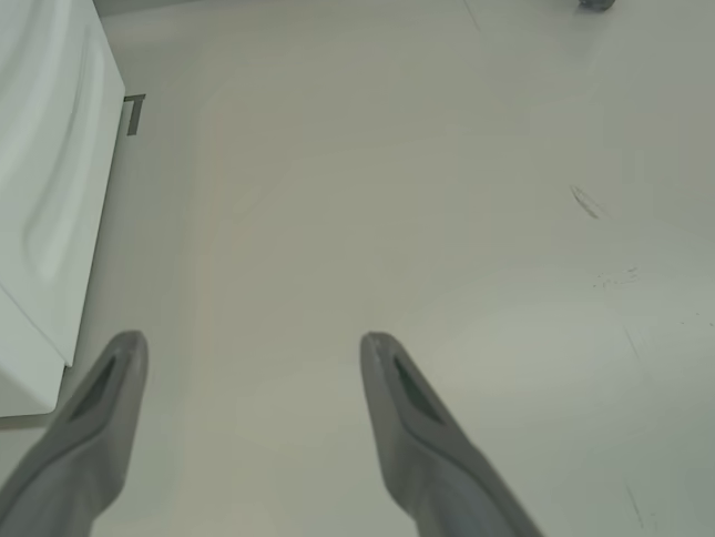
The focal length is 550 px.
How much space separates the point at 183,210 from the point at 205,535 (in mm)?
357

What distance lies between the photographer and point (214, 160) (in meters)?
0.65

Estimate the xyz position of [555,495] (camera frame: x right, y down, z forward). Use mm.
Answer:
(135, 157, 396)

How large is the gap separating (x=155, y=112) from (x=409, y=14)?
0.38m

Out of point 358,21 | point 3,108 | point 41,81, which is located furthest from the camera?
point 358,21

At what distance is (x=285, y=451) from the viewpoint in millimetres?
409

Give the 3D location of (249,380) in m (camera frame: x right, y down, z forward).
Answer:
(-0.092, 0.093, 0.450)

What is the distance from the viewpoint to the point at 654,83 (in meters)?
0.70

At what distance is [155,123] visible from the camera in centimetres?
70.4

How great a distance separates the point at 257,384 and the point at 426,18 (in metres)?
0.61

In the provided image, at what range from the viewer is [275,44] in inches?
31.97

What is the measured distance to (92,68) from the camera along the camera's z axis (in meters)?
0.59

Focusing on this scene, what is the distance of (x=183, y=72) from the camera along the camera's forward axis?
2.566 ft

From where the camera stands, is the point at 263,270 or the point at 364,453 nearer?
the point at 364,453

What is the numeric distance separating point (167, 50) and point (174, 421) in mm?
630

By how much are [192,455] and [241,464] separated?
0.04m

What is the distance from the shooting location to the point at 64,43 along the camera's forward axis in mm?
510

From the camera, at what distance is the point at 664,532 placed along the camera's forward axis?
0.38 m

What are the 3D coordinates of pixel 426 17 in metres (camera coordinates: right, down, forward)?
(0.085, -0.343, 0.832)

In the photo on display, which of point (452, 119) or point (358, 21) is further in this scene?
point (358, 21)

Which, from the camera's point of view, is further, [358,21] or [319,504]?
[358,21]

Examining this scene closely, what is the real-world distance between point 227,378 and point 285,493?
4.43 inches

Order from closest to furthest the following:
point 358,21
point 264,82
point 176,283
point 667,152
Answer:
point 176,283, point 667,152, point 264,82, point 358,21
